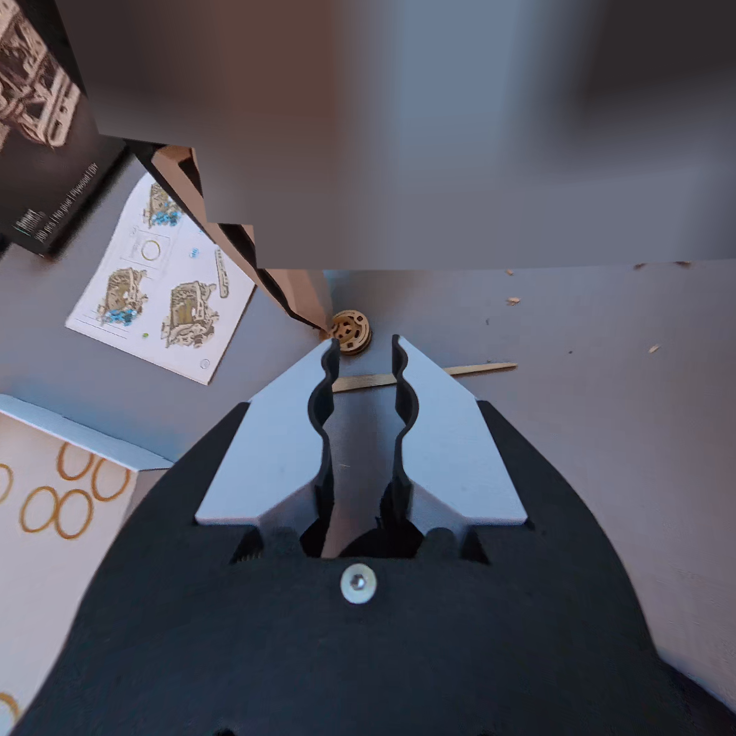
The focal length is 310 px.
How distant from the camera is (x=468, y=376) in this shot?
167 millimetres

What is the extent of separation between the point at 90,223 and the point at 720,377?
0.434 metres

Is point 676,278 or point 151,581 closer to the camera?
point 151,581

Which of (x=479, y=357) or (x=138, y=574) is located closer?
(x=138, y=574)

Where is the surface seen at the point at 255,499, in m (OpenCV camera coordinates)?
(-0.024, 0.029, 0.067)

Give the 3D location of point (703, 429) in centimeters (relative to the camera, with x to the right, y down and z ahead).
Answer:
(15.1, 2.8, 13.9)

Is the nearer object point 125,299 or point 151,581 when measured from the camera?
point 151,581

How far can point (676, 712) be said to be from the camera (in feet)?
0.134

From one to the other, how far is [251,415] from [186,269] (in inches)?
7.41

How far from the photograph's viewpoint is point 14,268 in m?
0.267

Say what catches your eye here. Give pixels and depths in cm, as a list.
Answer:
- grey bench [578,438]: 14.8 cm
- flat wooden strip [480,368]: 16.4 cm

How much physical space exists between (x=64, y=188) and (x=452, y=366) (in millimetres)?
329

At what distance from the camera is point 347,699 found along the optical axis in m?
0.039

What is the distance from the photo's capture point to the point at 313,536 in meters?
0.160

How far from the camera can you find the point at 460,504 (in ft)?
0.215

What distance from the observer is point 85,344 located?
0.228 metres

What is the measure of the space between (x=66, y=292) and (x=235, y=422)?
10.48 inches

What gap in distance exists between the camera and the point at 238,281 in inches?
8.41
